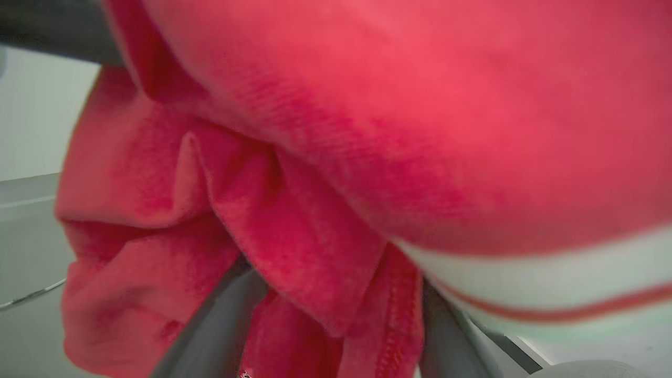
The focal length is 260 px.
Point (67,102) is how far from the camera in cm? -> 49.8 centimetres
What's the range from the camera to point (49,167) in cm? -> 51.4 centimetres
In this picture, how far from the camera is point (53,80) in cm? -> 45.3 centimetres
